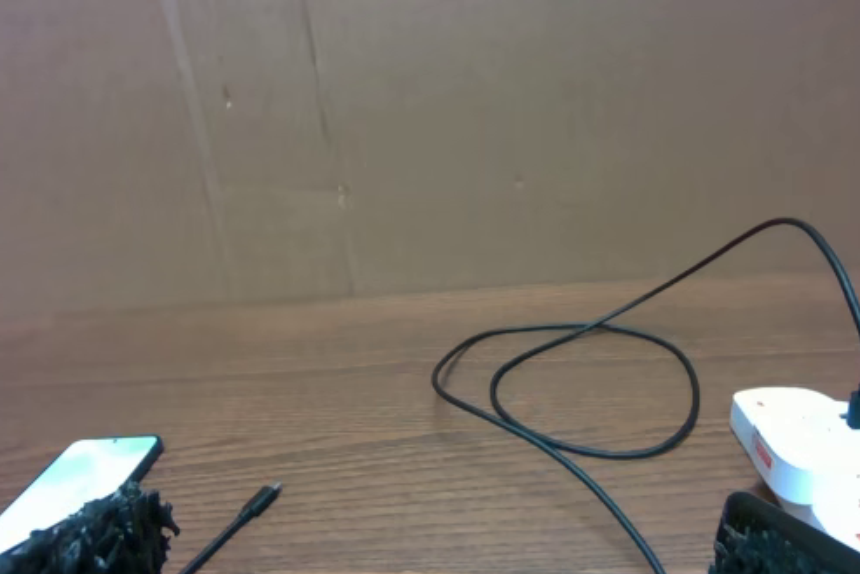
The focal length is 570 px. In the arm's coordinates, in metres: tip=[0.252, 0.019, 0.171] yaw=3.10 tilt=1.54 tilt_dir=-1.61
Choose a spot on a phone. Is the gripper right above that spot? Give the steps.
Phone: at (98, 463)
Where the gripper would land: below the image
Offset right in the image ~ -0.271 m
Offset up in the image ~ 0.243 m
Image right, in the arm's axes = (cos(yaw), sin(yaw)) = (cos(3.10), sin(3.10)) = (-0.999, 0.042)
Image up, in the arm's axes = (-sin(yaw), cos(yaw)) = (-0.042, -0.999)
Move = offset right * image right + offset up * image up = -0.271 * (-0.999, 0.042) + 0.243 * (-0.042, -0.999) = (0.261, -0.254) m
New position = tip + move = (0.252, 0.019) + (0.261, -0.254) = (0.513, -0.235) m
Distance to move = sqrt(0.261**2 + (-0.254)**2) = 0.364 m
Lined up (within 0.02 m)? 0.364 >= 0.02, so no
